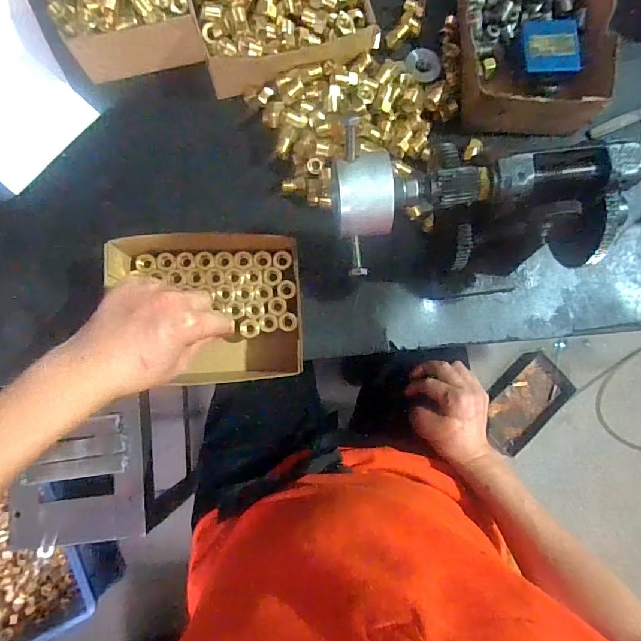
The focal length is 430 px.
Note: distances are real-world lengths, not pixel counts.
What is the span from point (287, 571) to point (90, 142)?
42.4 centimetres

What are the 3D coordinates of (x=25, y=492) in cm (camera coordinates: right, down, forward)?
(-40.0, 23.4, 59.0)

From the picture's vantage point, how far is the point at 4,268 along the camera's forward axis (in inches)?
15.99

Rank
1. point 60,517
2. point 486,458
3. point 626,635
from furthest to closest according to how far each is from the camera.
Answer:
1. point 60,517
2. point 486,458
3. point 626,635

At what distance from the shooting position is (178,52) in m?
0.41

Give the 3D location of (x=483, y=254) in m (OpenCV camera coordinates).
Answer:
(0.156, -0.062, 0.412)

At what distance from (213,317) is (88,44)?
0.902 ft

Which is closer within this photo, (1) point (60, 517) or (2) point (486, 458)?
(2) point (486, 458)

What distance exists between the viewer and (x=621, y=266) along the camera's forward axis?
43.2cm

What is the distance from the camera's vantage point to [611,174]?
0.26m

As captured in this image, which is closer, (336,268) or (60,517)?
(336,268)

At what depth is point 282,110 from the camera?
0.40 m

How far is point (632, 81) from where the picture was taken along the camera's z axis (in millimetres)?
449

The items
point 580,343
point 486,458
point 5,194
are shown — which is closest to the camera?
point 5,194

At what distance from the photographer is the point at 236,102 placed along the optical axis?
16.80 inches

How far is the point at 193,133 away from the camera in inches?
17.15

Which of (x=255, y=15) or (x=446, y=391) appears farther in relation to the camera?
(x=446, y=391)

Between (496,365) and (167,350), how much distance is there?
88.6cm

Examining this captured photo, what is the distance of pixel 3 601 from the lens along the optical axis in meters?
0.84

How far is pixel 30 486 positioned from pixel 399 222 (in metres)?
0.59

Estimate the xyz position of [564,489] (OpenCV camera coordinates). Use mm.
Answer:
(576, 399, 1000)

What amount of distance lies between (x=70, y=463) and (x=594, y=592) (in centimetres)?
62.5

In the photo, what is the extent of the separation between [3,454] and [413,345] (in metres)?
0.32
